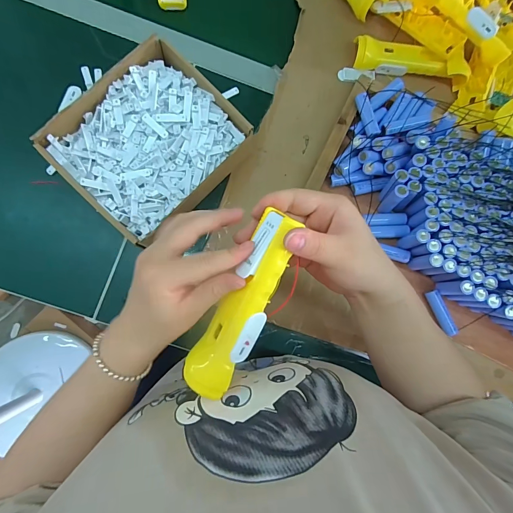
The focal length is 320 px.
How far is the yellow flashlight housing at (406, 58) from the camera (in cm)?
50.0
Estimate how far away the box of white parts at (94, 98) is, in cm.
43.1
